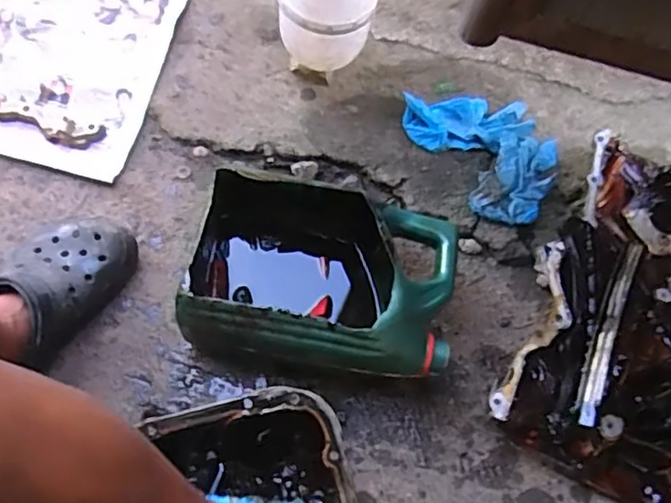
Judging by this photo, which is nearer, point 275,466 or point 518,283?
point 275,466

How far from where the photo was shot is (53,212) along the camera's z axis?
732 mm

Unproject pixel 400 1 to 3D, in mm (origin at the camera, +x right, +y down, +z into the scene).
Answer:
(88, -337, 861)

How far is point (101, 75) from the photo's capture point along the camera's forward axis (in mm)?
792

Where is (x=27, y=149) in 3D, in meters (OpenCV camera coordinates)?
(-0.376, -0.124, 0.756)

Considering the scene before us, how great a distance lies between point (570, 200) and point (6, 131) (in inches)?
27.83

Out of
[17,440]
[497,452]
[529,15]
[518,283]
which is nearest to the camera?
[17,440]

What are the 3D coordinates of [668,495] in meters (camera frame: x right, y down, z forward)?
(0.351, 0.258, 0.651)

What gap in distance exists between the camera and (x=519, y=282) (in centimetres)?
76.3

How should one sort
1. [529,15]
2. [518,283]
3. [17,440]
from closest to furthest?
[17,440], [529,15], [518,283]

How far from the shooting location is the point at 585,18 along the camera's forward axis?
0.580 m

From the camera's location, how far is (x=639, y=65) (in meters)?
0.614

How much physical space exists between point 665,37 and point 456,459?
46.2 cm

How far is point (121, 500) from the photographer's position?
1.177 ft

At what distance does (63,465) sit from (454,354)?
19.41 inches

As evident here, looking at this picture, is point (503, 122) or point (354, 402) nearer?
point (354, 402)

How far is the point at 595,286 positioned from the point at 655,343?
10.0cm

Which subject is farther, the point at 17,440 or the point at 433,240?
the point at 433,240

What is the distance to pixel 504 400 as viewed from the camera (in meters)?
0.614

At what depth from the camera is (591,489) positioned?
2.190 feet

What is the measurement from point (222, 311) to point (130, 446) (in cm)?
23.2

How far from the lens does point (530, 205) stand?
76.4 cm

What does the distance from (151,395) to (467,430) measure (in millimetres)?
349
